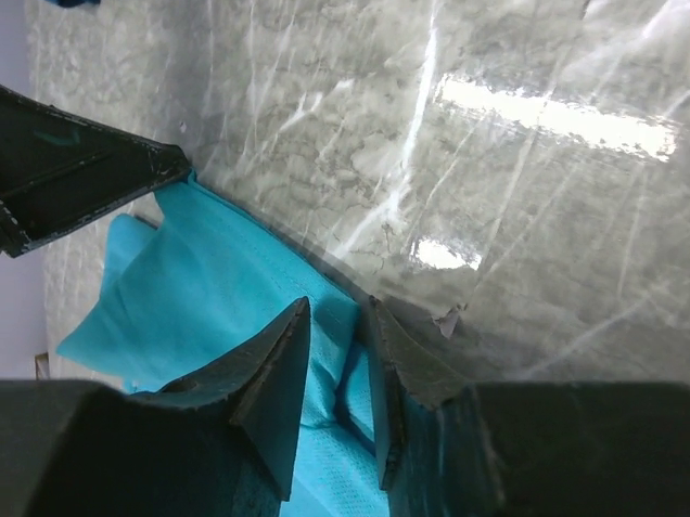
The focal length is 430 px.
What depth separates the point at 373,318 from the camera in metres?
0.124

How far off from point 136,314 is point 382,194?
0.169 meters

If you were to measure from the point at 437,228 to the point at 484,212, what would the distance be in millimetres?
16

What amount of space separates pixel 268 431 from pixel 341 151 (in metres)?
0.100

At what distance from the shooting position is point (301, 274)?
0.169 metres

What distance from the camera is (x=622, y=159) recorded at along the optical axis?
0.093 metres

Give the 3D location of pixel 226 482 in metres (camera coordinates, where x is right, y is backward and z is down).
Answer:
(-0.018, -0.064, 0.034)

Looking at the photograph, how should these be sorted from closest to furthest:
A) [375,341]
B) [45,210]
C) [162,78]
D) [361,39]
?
1. [375,341]
2. [361,39]
3. [45,210]
4. [162,78]

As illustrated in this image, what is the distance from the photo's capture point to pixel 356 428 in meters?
0.157

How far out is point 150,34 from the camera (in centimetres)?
23.9

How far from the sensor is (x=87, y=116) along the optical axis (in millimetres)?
328

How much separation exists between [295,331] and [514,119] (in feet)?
0.263

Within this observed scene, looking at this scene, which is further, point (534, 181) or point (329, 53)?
point (329, 53)

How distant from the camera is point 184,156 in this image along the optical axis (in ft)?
0.721

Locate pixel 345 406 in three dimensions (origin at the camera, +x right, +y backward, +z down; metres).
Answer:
(0.000, -0.160, 0.056)

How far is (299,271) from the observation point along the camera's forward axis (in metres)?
0.170

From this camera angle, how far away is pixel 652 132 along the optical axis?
0.291ft

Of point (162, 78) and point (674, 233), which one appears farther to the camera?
point (162, 78)

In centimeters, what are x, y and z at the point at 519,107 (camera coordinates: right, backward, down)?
(4.4, -10.7, -3.8)

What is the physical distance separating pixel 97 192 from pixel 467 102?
166mm

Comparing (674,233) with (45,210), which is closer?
(674,233)

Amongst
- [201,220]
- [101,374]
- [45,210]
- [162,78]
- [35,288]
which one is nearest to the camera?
[45,210]

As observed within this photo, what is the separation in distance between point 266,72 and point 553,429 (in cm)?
17.5
